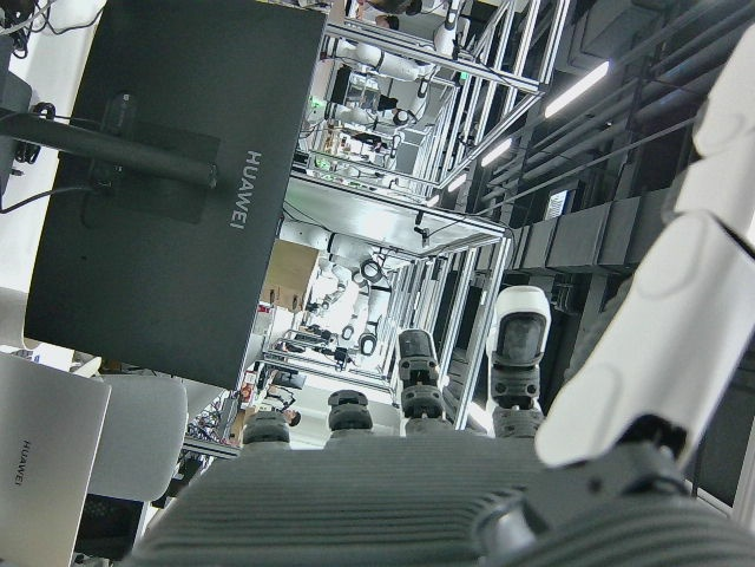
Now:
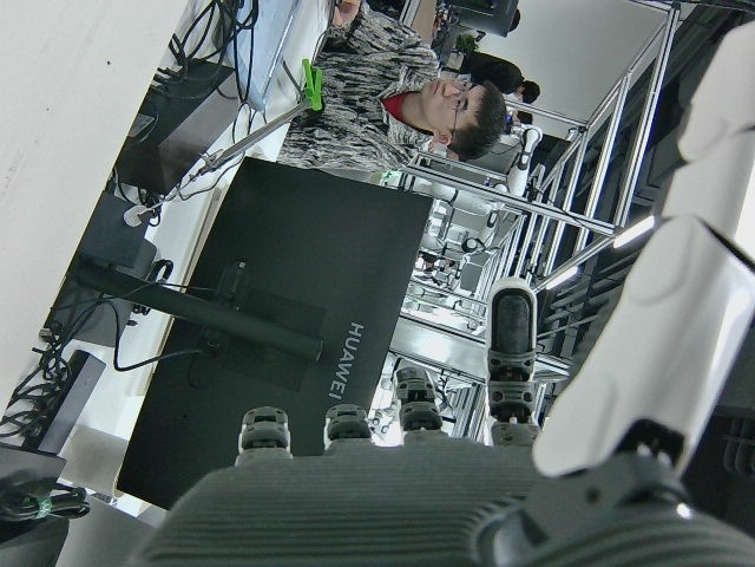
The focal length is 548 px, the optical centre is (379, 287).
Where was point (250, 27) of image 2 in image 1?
out of view
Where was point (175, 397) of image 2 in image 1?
[70, 240]
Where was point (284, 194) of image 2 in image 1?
[164, 16]
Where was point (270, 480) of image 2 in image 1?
on the gripper
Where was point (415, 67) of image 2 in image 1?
out of view
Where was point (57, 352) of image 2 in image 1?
out of view
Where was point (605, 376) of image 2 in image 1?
on the gripper
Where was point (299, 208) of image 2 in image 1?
[181, 32]
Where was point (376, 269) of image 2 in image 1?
[270, 94]
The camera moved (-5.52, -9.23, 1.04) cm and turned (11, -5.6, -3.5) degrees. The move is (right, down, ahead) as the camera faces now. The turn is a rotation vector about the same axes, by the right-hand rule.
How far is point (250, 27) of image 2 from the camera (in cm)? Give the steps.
Same point in image 1: out of view, so can't triangulate
Estimated depth ≈ 80.3 cm
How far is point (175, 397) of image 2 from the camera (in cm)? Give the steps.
Same point in image 1: (70, 240)
Lens distortion: small
Without the rotation = (70, 240) rotated by (-11, 5.6, 3.5) degrees = (138, 329)
Disparity in y = 329 - 397 = -68 px
Pixels from centre = 329 - 287 = 42 px
Depth = (focal length * move down - pixels from centre * move ahead) / disparity = (548 * (-9.23) - 42 * 1.04) / (-68) = (-5058.04 - 43.68) / (-68) = -5101.72 / (-68) = 75.0 cm
